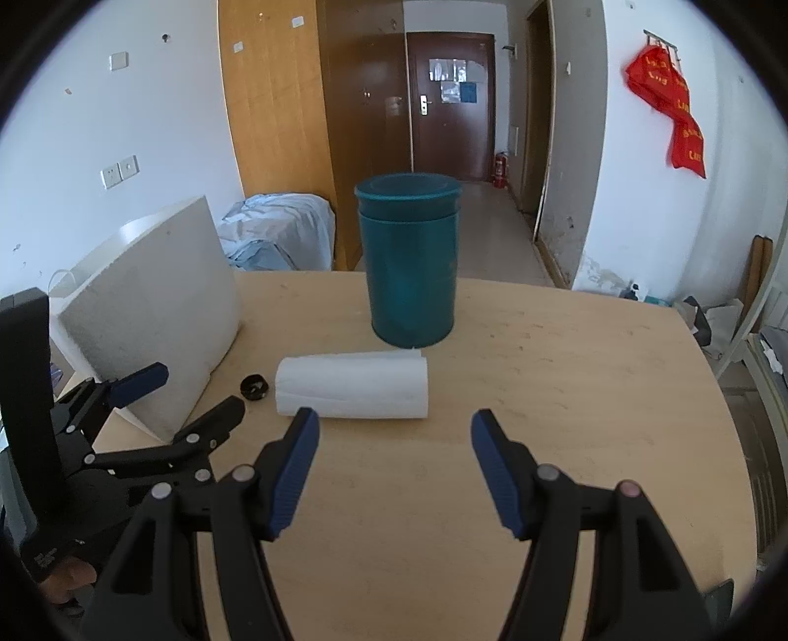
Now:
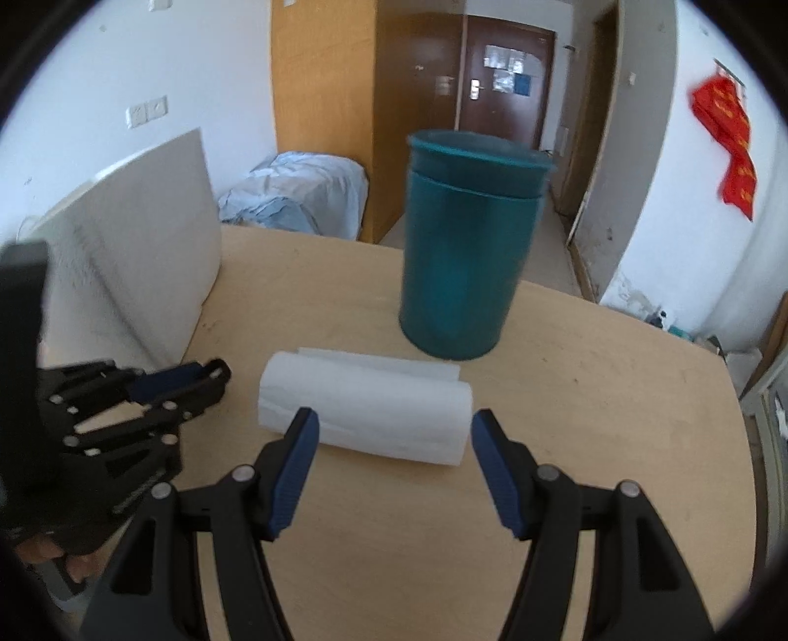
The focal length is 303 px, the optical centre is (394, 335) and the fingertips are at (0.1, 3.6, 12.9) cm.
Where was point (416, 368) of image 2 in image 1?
[388, 355]
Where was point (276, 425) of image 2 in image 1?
[290, 410]
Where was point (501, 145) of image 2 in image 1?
[426, 180]
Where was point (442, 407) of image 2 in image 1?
[406, 374]
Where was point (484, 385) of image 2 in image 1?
[446, 361]
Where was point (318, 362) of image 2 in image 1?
[316, 359]
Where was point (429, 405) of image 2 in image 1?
[397, 374]
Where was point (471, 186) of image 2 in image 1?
[404, 218]
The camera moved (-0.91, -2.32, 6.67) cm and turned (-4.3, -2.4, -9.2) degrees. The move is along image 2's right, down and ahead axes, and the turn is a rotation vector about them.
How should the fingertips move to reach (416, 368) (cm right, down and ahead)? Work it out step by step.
Match in image 1: (388, 355)
Lens distortion: small
Without the rotation = (388, 355) rotated by (4.3, 2.4, 9.2) degrees = (399, 332)
Shift in y = 332 - 368 = -36 px
Pixels from centre = 332 - 335 = -3 px
Depth = (focal length * move down - pixels from centre * move ahead) / shift = (303 * (-2.32) - (-3) * 6.67) / (-36) = (-702.96 - (-20.01)) / (-36) = -682.95 / (-36) = 19.0 cm
Right of the camera = (x - centre x) * depth / focal length = (416 - 394) * 19.0 / 303 = 1.4 cm
Down from the camera = (y - centre y) * depth / focal length = (368 - 335) * 19.0 / 303 = 2.1 cm
From the fingertips = (right, down, depth) - fingertips = (1.4, 2.1, 19.0) - (0.1, 3.6, 12.9) = (1.3, -1.5, 6.1) cm
Between the fingers? no
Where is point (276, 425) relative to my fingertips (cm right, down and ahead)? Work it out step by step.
Match in image 1: (290, 410)
Lens distortion: small
Without the rotation = (290, 410) rotated by (4.3, 2.4, 9.2) degrees = (297, 369)
Shift in y = 369 - 425 = -56 px
Pixels from centre = 369 - 335 = 34 px
Depth = (focal length * move down - pixels from centre * move ahead) / shift = (303 * (-2.32) - 34 * 6.67) / (-56) = (-702.96 - 226.78) / (-56) = -929.74 / (-56) = 16.6 cm
Right of the camera ≈ -7.1 cm
Down from the camera ≈ 5.4 cm
From the fingertips = (right, down, depth) - fingertips = (-7.1, 5.4, 16.6) - (0.1, 3.6, 12.9) = (-7.2, 1.8, 3.7) cm
Between the fingers? no
